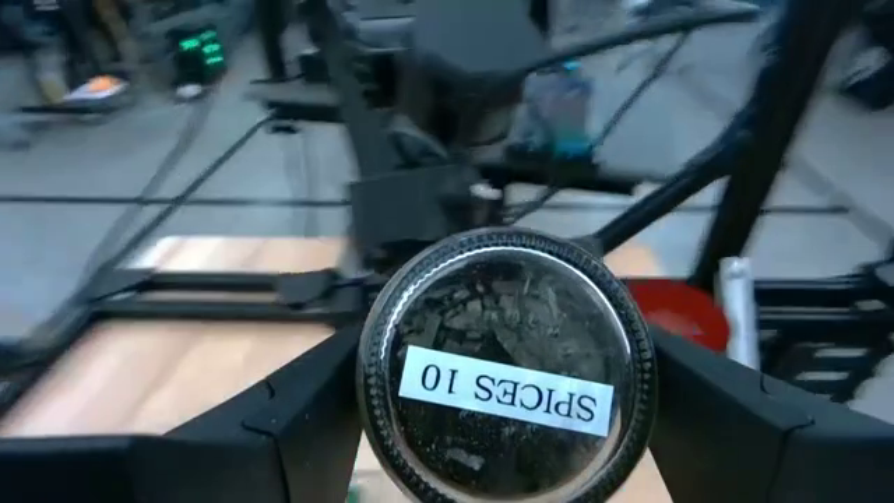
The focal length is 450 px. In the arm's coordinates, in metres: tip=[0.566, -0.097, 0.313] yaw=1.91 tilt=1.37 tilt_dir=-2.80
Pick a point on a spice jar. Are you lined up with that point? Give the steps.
Spice jar: at (503, 370)
Where the gripper would land if lowered straight down: (492, 334)
Gap right in the image ≈ 0.000 m
Gap up in the image ≈ -0.023 m
Image right, in the arm's axes = (cos(yaw), sin(yaw)) = (cos(1.91), sin(1.91)) = (-0.333, 0.943)
Image up, in the arm's axes = (-sin(yaw), cos(yaw)) = (-0.943, -0.333)
Move = gap right · image right + gap up · image up = 0.000 · (-0.333, 0.943) + (-0.023) · (-0.943, -0.333) = (0.022, 0.008) m
Target = tip + move = (0.566, -0.097) + (0.022, 0.008) = (0.588, -0.089) m
Distance to move = √(0.022² + 0.008²) = 0.023 m
Lined up (within 0.02 m)? 0.023 ≥ 0.02, so no
